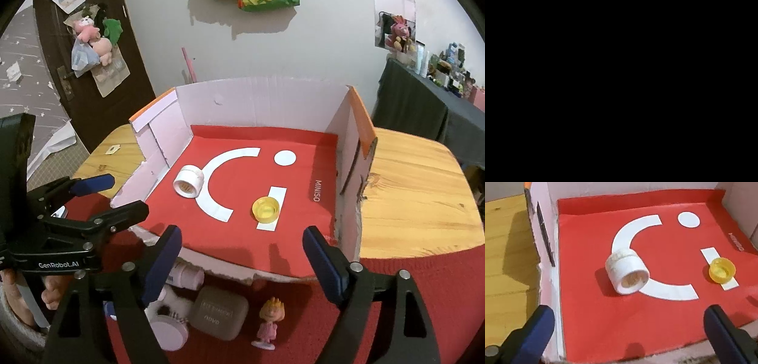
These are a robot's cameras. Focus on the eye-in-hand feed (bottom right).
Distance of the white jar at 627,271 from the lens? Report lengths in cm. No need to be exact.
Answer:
20
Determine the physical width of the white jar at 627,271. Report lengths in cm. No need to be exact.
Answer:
4
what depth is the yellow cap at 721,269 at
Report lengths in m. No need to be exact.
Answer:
0.24
